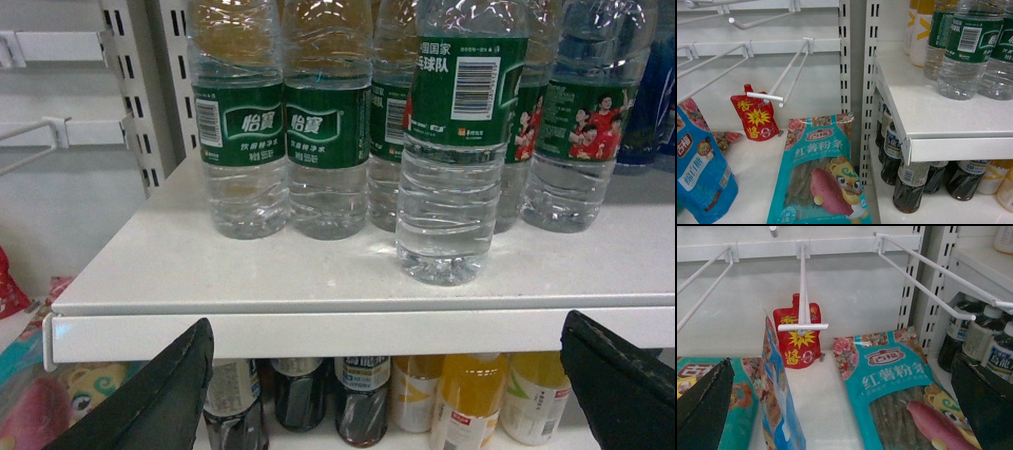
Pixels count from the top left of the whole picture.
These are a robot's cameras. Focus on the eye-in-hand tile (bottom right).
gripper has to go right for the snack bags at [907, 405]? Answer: yes
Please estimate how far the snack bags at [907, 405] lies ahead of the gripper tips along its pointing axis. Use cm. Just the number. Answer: 22.8
